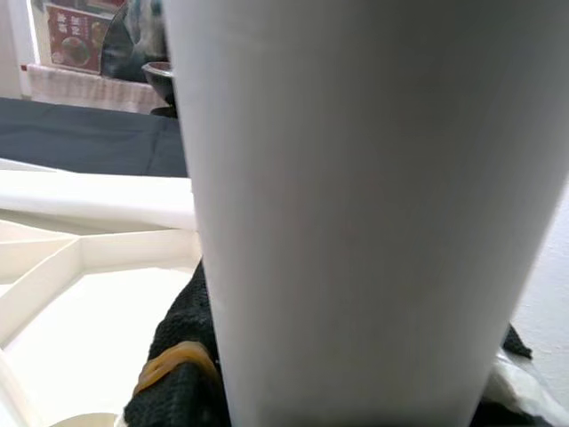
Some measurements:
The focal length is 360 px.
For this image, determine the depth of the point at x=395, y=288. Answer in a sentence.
That's 5.1 centimeters.

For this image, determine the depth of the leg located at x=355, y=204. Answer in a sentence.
That's 4.6 centimeters.

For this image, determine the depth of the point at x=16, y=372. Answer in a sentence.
That's 21.7 centimeters.

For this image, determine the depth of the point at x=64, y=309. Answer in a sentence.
That's 26.8 centimeters.

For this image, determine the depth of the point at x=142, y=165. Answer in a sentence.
That's 57.5 centimeters.

